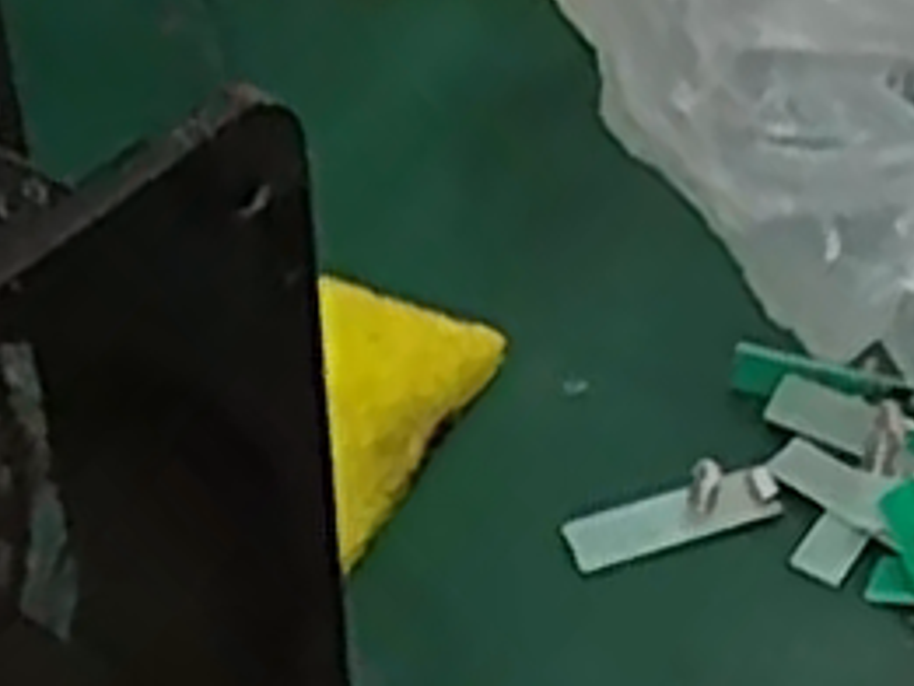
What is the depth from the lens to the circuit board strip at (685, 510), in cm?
30.4
